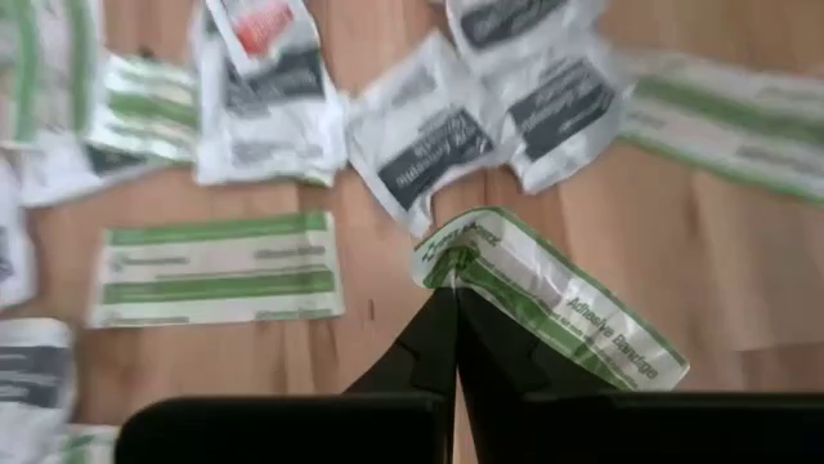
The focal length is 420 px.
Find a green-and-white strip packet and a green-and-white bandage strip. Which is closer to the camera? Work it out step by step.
Green-and-white strip packet: pixel (484, 255), depth ≈ 10.6 cm
Green-and-white bandage strip: pixel (722, 116), depth ≈ 13.4 cm
Depths: 10.6 < 13.4
Closer to the camera: green-and-white strip packet
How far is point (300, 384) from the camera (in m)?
0.13
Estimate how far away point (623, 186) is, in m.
0.14
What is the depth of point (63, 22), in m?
0.15
